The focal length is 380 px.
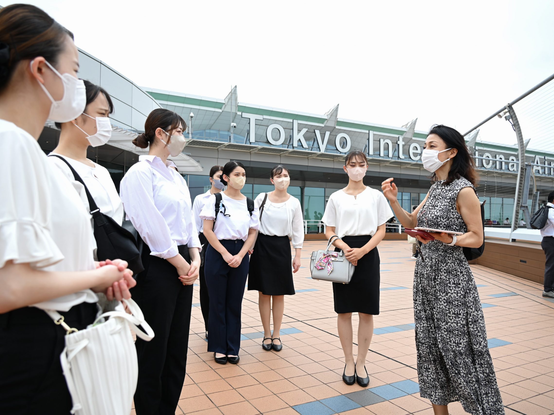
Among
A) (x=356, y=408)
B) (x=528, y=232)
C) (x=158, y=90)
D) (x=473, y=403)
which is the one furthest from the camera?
(x=158, y=90)

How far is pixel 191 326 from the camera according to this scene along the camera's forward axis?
4.90 m

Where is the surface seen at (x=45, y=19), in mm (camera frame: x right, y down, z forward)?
(-674, -550, 1105)

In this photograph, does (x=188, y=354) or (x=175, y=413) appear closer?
(x=175, y=413)

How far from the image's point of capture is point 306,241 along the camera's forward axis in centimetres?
1942

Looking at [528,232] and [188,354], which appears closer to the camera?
[188,354]

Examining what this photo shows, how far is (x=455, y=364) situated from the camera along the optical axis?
2.31 meters

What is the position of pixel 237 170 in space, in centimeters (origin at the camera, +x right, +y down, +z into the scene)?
(-41, -38, 397)

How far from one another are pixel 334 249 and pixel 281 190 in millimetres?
999

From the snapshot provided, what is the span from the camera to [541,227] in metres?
6.95

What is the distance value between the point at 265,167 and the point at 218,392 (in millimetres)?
19066

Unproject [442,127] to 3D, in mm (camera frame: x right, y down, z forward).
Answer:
(1148, -560, 2639)

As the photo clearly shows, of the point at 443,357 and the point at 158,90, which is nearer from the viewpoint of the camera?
the point at 443,357

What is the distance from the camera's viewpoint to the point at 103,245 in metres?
1.59

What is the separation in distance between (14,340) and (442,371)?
236cm

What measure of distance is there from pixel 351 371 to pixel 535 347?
244cm

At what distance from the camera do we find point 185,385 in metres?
3.08

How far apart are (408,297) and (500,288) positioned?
2.53 meters

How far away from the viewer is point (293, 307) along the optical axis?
19.5 ft

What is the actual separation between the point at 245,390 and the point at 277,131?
1889 centimetres

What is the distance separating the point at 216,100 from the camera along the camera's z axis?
23025mm

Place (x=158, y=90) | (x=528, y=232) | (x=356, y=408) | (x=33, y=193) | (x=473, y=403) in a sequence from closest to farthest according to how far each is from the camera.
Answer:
(x=33, y=193) → (x=473, y=403) → (x=356, y=408) → (x=528, y=232) → (x=158, y=90)

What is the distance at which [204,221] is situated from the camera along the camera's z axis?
12.6 feet
